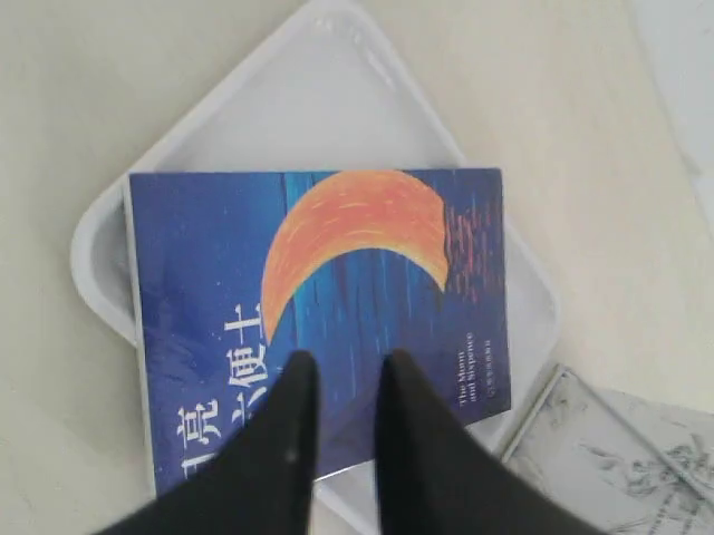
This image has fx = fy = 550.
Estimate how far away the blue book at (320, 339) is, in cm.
26.3
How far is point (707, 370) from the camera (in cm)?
50.1
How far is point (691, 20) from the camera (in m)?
0.407
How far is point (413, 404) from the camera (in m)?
0.092
